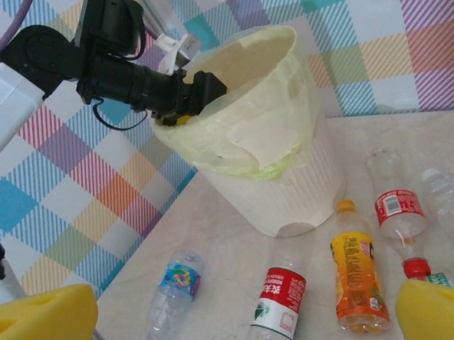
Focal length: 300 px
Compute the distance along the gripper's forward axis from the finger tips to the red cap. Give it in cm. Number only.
22.8
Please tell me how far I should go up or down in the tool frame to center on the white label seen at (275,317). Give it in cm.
down by 27.6
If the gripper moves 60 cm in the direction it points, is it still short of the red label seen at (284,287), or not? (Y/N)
N
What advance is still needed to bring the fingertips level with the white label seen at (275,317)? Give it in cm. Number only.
22.4
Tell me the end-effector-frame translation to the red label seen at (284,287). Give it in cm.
right by 6.1, down by 25.7, forward by 26.1
